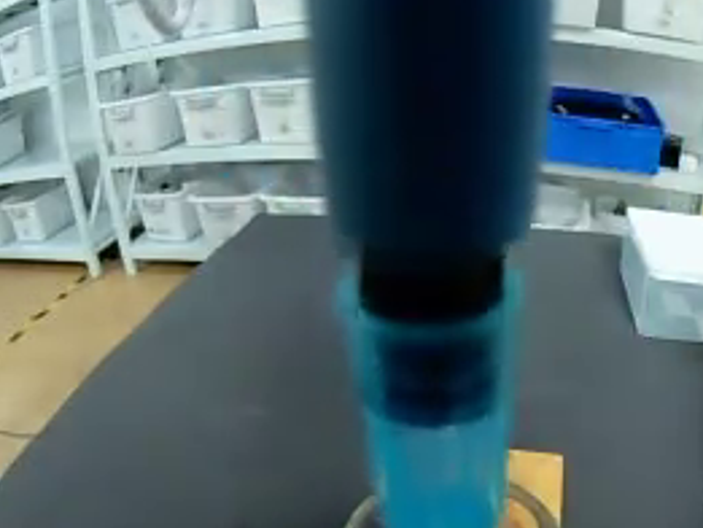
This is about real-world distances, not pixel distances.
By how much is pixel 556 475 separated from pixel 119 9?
2339mm

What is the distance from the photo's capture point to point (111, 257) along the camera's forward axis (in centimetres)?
267.0

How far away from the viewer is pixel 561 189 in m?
1.959

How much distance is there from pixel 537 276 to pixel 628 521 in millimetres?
291

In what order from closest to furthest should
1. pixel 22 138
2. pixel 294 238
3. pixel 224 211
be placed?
1. pixel 294 238
2. pixel 224 211
3. pixel 22 138

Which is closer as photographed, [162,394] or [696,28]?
[162,394]

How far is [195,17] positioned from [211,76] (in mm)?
559

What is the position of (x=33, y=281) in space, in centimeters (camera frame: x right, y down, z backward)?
(-163.1, 1.3, -258.7)

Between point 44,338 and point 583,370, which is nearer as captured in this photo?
point 583,370

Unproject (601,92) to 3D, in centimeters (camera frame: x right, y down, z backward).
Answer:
(90.9, -68.6, -195.2)

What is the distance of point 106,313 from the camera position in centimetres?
217.4

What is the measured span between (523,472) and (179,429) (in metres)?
0.258

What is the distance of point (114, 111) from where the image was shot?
210.5 cm

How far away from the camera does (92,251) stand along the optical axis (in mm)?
2504

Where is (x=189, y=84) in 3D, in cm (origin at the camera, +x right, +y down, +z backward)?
(-77.4, -85.4, -252.0)

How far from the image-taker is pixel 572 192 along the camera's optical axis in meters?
1.943

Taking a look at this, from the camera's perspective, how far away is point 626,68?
1.920 meters

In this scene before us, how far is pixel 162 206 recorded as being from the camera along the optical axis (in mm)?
2303

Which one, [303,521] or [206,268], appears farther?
[206,268]

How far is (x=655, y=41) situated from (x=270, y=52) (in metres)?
1.541

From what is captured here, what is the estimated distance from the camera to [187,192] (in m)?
2.268

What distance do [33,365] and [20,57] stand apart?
135.3cm

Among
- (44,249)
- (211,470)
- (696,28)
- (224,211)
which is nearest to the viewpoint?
(211,470)
